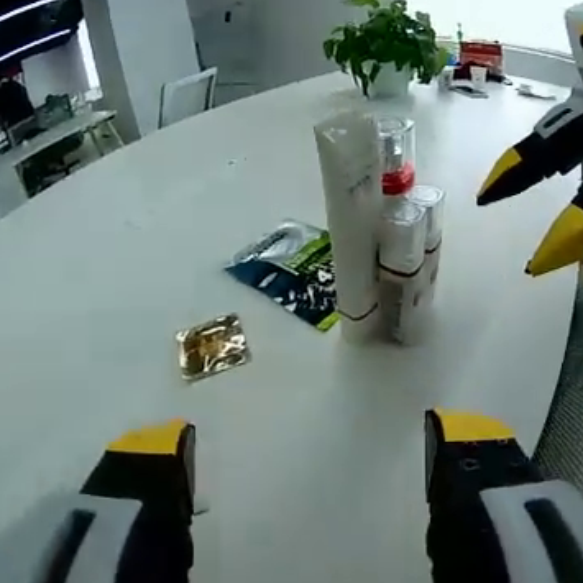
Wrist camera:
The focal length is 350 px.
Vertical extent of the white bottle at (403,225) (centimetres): 12
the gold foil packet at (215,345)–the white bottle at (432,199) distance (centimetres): 22
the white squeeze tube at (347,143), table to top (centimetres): 18
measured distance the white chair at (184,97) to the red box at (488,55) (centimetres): 137
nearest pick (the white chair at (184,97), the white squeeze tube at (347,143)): white squeeze tube
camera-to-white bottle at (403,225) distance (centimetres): 21
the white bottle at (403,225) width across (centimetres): 3
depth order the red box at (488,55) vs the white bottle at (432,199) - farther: red box
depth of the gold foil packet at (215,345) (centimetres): 30
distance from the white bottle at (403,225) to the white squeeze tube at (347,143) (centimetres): 6
